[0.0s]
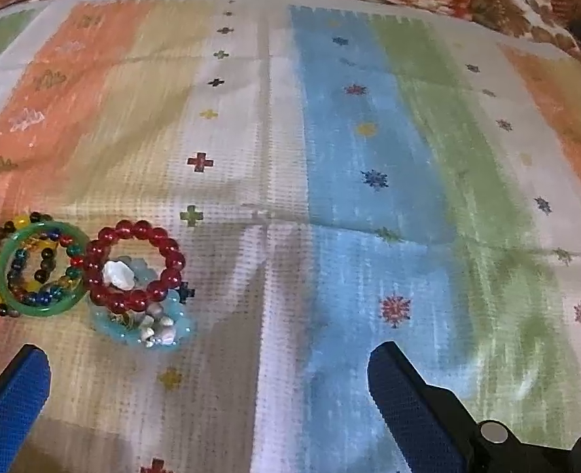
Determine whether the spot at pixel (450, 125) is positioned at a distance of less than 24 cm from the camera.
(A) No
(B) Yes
(A) No

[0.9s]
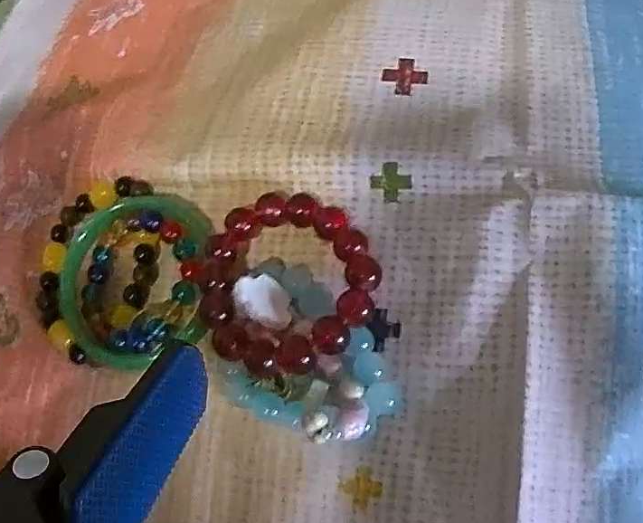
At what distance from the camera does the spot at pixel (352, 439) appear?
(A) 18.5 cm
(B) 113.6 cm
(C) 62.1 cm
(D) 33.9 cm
(A) 18.5 cm

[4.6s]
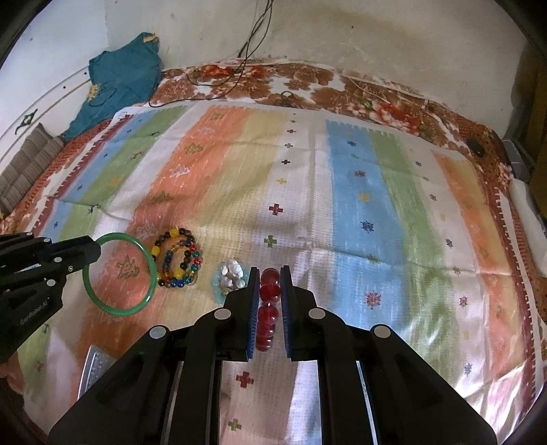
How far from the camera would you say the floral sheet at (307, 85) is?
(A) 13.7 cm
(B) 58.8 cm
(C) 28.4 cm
(B) 58.8 cm

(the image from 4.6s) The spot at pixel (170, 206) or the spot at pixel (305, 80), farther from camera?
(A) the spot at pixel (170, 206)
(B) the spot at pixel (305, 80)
(B) the spot at pixel (305, 80)

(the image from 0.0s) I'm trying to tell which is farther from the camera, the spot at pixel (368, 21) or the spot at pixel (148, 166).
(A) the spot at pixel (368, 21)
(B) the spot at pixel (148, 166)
(A) the spot at pixel (368, 21)

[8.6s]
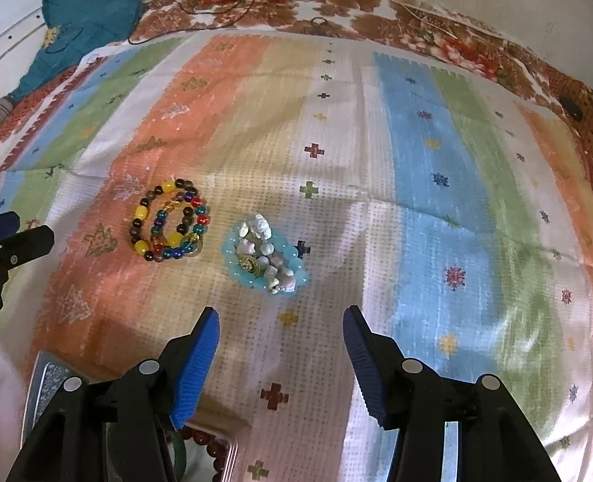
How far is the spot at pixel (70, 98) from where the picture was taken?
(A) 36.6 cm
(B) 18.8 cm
(A) 36.6 cm

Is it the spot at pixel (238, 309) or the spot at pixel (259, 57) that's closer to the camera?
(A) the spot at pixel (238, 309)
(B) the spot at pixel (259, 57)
(A) the spot at pixel (238, 309)

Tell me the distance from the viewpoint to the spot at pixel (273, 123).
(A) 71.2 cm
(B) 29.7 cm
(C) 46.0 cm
(B) 29.7 cm

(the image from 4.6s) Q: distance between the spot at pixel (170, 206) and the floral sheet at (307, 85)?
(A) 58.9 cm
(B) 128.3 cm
(A) 58.9 cm

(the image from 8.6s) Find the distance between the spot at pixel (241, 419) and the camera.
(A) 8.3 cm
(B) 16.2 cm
(B) 16.2 cm

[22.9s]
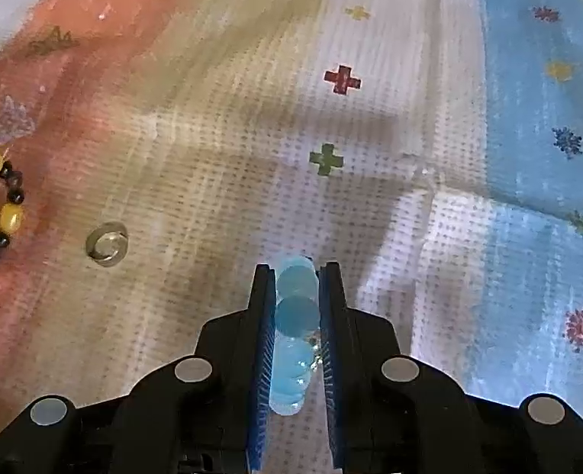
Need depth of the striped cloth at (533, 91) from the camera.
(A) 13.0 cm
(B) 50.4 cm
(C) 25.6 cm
(C) 25.6 cm

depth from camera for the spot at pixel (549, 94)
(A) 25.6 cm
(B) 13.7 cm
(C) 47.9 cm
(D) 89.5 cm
(A) 25.6 cm

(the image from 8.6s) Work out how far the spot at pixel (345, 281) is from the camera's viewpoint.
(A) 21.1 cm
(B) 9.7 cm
(A) 21.1 cm

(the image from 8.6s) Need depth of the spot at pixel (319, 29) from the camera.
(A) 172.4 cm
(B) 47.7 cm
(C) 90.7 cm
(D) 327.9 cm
(B) 47.7 cm

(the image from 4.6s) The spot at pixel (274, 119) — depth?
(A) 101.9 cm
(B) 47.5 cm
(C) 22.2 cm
(B) 47.5 cm

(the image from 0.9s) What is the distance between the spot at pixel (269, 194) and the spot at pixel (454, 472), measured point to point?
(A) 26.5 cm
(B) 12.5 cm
(B) 12.5 cm

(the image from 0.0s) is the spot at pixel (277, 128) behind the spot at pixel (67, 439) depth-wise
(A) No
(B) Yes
(B) Yes

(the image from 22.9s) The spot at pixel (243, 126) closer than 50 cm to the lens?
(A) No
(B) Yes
(B) Yes

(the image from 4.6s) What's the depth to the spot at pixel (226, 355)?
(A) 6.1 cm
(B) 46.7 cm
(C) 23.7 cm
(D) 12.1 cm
(A) 6.1 cm

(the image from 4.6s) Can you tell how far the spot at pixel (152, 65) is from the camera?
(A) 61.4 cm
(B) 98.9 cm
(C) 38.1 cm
(A) 61.4 cm

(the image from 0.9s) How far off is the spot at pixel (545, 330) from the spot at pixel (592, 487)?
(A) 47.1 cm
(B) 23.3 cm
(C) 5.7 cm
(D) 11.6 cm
(C) 5.7 cm

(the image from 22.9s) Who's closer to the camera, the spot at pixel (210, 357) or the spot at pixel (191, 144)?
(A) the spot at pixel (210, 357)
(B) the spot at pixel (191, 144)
(A) the spot at pixel (210, 357)

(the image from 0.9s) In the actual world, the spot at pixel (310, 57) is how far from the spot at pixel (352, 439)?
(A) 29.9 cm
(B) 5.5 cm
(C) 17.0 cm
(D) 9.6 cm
(C) 17.0 cm

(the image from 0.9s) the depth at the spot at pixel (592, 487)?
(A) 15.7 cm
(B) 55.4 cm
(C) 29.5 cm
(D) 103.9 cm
(A) 15.7 cm

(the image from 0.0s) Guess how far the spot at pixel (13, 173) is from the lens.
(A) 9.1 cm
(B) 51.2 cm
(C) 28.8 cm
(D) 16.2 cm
(C) 28.8 cm

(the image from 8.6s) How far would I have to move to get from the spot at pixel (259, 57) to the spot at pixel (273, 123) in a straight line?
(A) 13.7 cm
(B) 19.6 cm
(B) 19.6 cm

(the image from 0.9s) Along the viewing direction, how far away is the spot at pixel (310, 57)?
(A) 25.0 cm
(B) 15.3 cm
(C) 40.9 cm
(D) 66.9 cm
(A) 25.0 cm

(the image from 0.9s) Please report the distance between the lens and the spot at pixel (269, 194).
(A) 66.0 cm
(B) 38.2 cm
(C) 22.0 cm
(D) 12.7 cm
(C) 22.0 cm

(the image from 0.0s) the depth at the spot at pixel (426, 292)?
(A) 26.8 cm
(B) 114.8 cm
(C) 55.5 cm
(A) 26.8 cm

